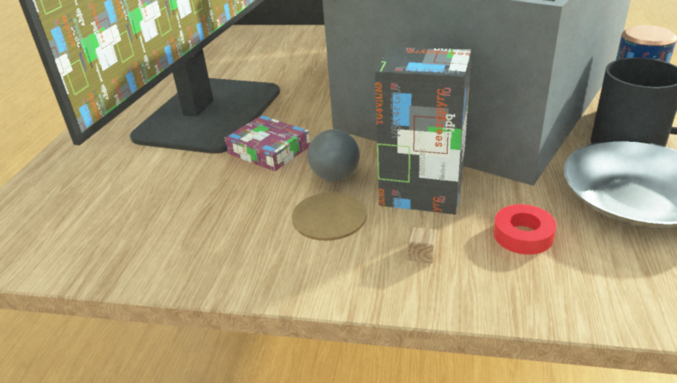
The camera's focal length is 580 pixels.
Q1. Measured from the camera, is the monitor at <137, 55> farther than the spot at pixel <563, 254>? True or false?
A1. true

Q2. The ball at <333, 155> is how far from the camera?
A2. 700 millimetres

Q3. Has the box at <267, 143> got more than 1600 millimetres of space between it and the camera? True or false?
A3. false

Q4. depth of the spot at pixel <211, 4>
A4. 876 millimetres

